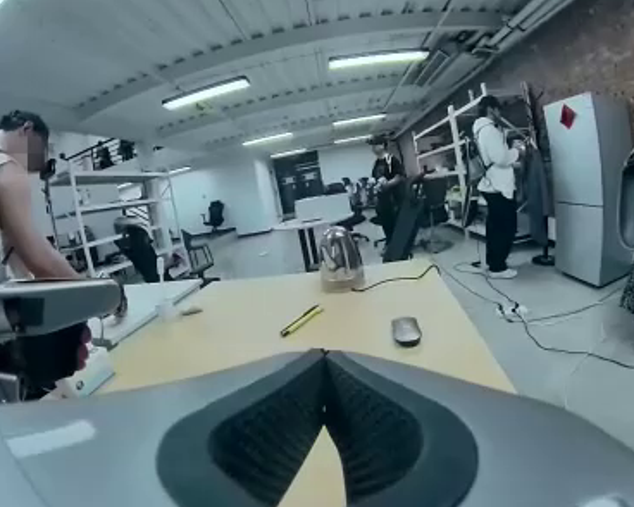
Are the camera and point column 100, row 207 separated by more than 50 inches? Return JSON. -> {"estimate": true}
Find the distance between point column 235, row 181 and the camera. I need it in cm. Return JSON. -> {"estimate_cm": 496.5}
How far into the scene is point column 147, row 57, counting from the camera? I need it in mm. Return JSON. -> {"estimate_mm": 2055}
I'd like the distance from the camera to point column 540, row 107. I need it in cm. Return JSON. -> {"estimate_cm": 204.8}
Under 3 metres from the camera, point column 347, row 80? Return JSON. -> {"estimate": false}
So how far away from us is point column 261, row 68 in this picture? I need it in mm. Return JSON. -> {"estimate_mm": 2891}
